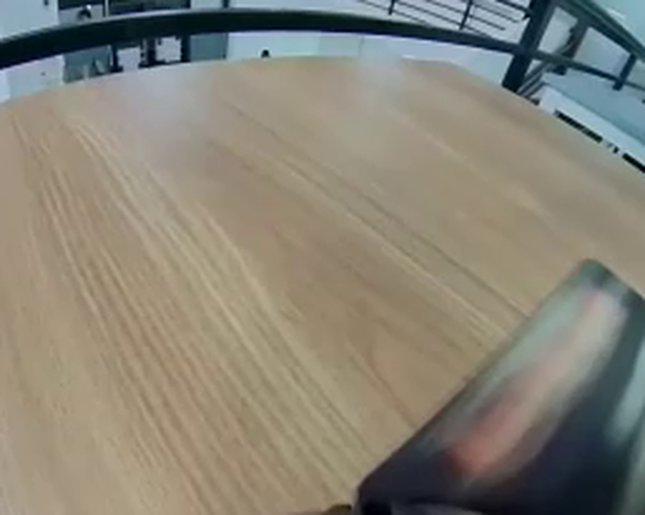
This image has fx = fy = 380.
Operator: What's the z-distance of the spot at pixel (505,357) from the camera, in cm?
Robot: about 15.1 centimeters
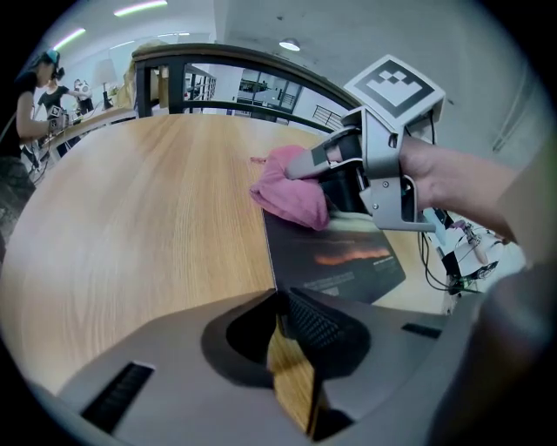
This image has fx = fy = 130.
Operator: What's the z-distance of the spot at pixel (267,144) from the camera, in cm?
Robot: about 29.3 centimeters
